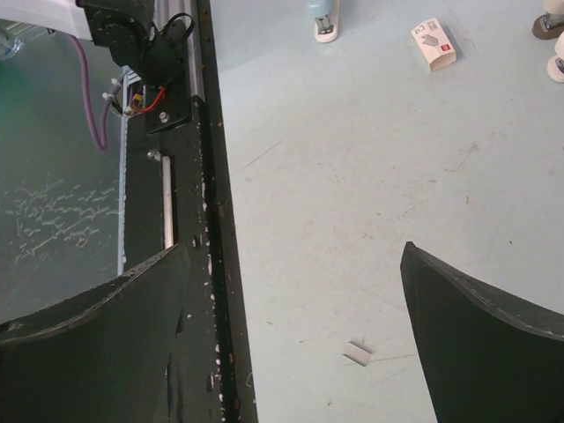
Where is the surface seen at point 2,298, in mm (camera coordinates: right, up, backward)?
(-384, -119, -533)

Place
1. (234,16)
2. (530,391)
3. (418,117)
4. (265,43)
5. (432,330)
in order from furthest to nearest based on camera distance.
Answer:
(234,16)
(265,43)
(418,117)
(432,330)
(530,391)

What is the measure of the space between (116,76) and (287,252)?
0.43 meters

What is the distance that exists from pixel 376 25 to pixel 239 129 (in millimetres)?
216

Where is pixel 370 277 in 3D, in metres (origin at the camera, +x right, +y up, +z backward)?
(0.086, -0.063, -0.363)

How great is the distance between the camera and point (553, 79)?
0.36m

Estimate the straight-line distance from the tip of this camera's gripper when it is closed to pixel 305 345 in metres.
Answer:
0.24

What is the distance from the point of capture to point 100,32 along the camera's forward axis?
0.46 metres

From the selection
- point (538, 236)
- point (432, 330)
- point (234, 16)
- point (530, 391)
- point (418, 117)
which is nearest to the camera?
point (530, 391)

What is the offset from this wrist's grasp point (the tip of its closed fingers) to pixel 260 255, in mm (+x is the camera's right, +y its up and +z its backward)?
(-28, -31, -267)

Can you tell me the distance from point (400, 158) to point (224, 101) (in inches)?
10.01

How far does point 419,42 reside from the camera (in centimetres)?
41.5

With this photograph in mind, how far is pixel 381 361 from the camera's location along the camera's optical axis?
0.33 meters

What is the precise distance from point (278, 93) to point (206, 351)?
0.32 m

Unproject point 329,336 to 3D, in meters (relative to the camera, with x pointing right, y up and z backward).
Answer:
(0.045, -0.118, -0.358)

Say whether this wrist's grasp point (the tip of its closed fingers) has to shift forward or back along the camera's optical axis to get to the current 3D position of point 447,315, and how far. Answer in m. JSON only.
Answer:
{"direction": "back", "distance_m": 0.047}

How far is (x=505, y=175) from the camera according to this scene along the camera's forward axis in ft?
1.15

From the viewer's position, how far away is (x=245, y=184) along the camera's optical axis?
456 mm

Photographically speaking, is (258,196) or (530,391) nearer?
(530,391)

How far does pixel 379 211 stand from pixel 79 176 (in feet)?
1.43

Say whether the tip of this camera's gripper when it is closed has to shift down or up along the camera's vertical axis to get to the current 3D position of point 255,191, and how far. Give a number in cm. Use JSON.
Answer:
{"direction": "up", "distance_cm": 4.0}

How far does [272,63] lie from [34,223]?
0.41m

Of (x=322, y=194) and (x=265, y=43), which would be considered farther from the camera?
(x=265, y=43)

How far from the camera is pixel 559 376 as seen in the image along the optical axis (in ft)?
0.19

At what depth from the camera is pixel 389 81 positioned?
432mm

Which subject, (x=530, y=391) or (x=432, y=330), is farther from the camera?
(x=432, y=330)

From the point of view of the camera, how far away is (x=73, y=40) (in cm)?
68.8
